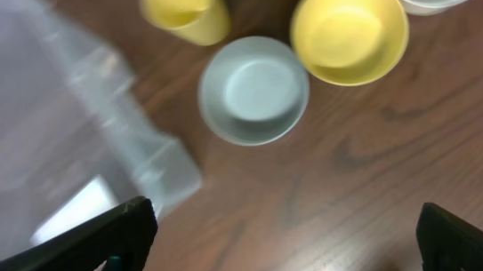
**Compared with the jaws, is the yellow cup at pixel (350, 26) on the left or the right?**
right

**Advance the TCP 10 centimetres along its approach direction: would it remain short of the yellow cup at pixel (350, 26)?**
Yes

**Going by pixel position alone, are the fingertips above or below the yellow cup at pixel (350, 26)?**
Below

